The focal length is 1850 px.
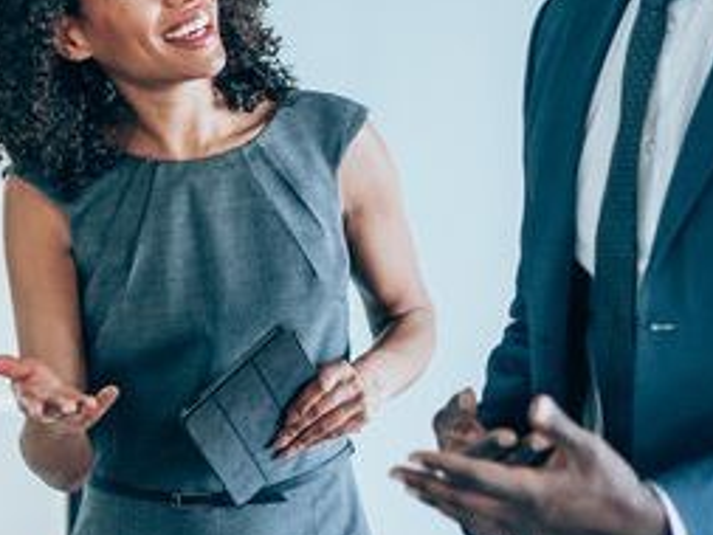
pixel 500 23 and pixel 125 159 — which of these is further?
pixel 500 23

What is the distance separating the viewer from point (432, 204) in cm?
368

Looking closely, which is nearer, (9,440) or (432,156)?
(9,440)

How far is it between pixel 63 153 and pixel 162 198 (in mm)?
132

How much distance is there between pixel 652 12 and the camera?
1740 millimetres

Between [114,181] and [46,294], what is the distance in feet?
0.51

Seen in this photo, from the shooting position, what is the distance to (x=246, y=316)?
6.96 feet

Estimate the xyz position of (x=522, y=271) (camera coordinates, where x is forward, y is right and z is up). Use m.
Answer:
(1.86, 0.16, 0.00)

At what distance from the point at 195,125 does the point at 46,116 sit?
0.59ft

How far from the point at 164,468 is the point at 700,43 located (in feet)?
2.56

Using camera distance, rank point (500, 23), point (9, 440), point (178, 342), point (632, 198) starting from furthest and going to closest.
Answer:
point (500, 23)
point (9, 440)
point (178, 342)
point (632, 198)

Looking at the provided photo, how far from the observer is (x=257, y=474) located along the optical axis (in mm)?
2073

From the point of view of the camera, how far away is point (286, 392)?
207 centimetres

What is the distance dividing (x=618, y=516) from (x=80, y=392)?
0.75 meters

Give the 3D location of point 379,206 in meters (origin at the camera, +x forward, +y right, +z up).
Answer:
(2.27, 0.03, 0.07)

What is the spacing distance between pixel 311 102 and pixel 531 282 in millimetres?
534

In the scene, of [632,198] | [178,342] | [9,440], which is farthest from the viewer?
[9,440]

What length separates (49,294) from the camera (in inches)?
83.4

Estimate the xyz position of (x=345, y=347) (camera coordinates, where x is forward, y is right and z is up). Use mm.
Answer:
(2215, -14, -95)

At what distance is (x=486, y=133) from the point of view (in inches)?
146

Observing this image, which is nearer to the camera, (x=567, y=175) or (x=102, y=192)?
(x=567, y=175)

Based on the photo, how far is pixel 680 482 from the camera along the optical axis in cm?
148

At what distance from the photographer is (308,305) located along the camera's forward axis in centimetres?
215
